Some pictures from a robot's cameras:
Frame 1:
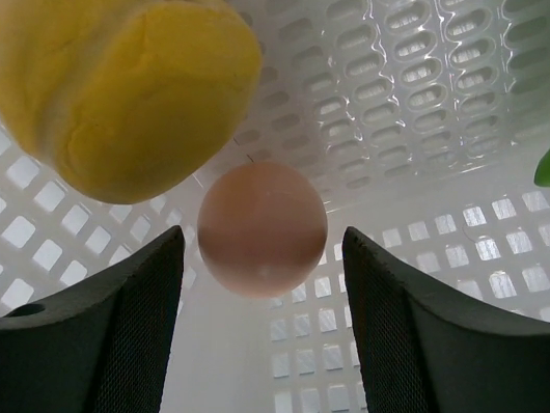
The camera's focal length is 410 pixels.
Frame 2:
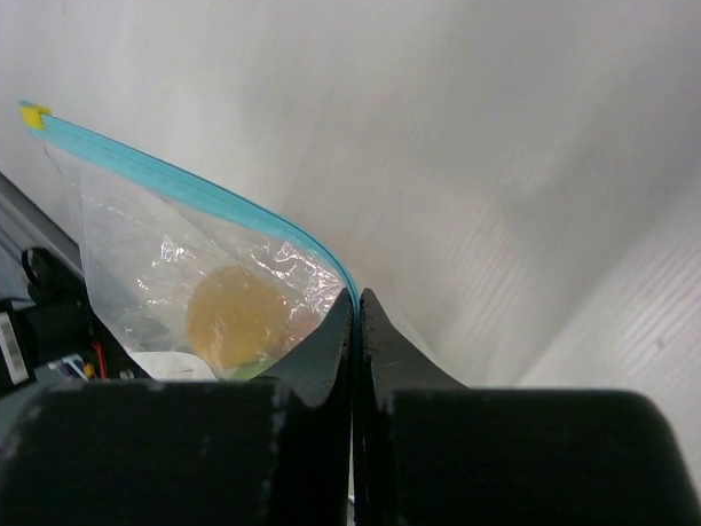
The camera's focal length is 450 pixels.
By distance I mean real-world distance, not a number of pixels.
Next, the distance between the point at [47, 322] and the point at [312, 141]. 0.333m.
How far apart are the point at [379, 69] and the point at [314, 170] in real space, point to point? 0.078m.
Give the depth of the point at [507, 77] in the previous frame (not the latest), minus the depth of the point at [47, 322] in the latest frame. -0.308m.
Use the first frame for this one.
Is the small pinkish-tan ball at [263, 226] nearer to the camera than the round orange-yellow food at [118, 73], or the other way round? The round orange-yellow food.
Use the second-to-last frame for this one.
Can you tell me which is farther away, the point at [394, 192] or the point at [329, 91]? The point at [394, 192].
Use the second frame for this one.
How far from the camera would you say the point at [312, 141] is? 0.306m.
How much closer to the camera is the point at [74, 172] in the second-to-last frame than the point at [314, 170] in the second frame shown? 0.219m.
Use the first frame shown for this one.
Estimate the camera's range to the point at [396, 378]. 0.090m.
